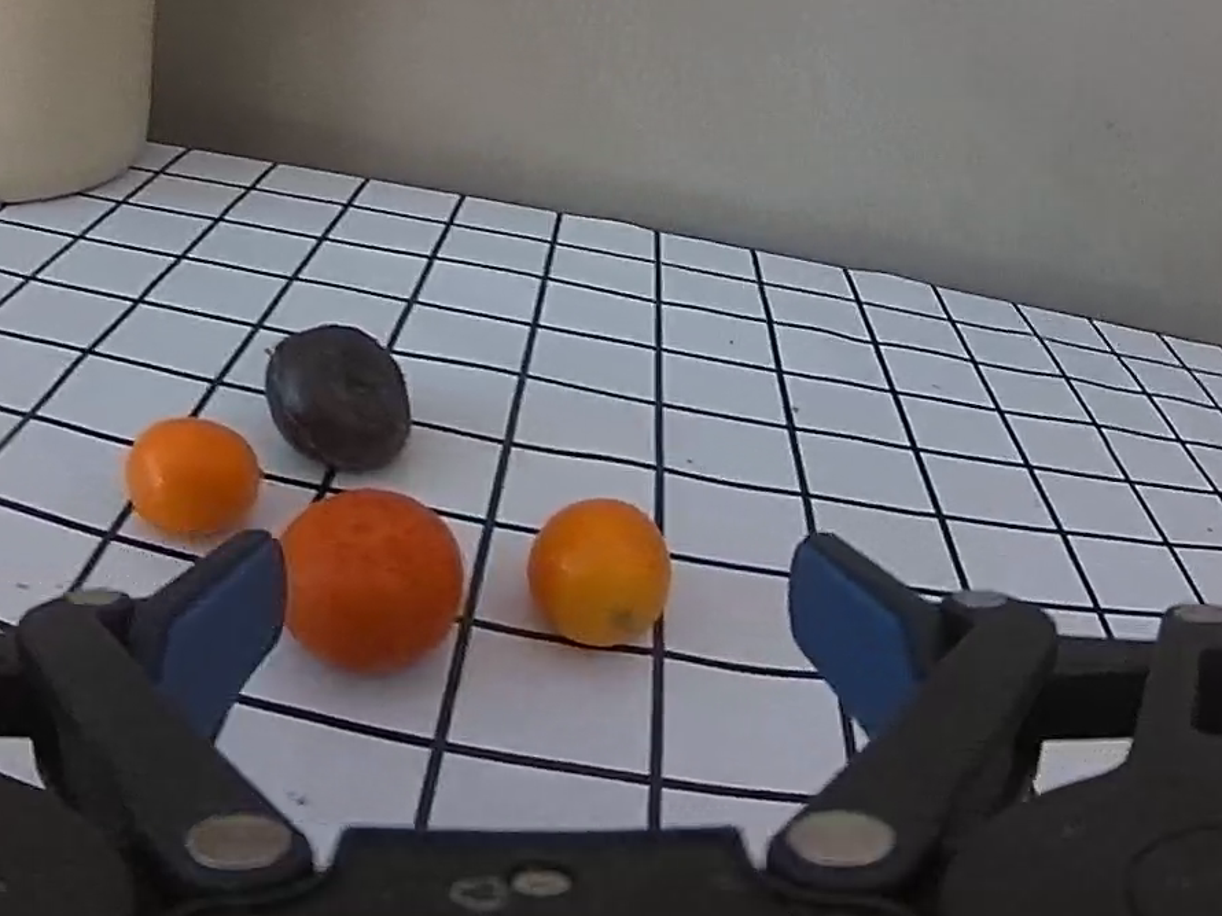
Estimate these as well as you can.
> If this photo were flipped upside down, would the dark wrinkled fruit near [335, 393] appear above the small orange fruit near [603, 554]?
no
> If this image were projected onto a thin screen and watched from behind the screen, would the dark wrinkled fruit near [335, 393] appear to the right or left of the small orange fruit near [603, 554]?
right
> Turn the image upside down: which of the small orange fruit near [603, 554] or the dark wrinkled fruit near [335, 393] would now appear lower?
the dark wrinkled fruit
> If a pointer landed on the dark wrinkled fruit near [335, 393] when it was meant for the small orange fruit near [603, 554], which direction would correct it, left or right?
right
